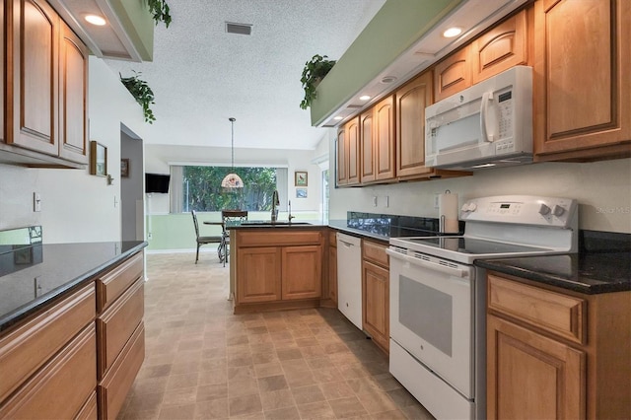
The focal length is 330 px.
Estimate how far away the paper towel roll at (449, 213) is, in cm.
226.0
